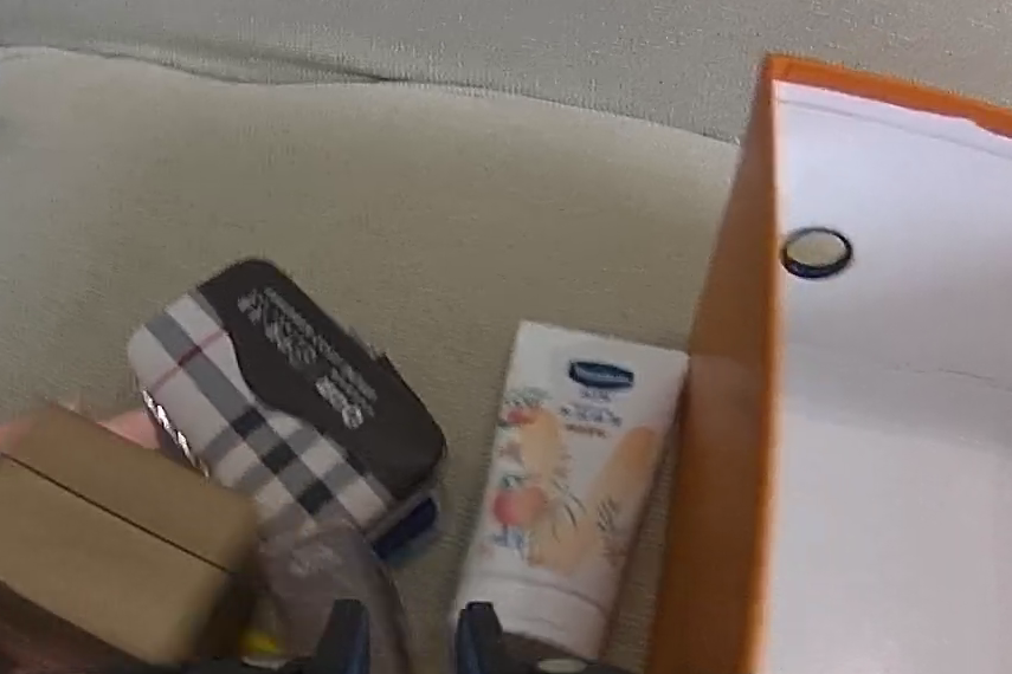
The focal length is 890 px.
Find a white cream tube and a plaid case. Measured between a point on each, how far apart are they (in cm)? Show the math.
White cream tube: at (588, 408), depth ≈ 26.2 cm
Plaid case: at (259, 451), depth ≈ 24.7 cm
Offset in the image plane ≈ 9.6 cm
Depth offset = 26.2 − 24.7 = 1.5 cm
Distance = √(offset in the image plane² + depth offset²) = √(9.6² + 1.5²) = 9.7 cm
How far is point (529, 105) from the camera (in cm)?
38.3
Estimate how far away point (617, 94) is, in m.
0.388
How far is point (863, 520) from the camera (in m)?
0.248
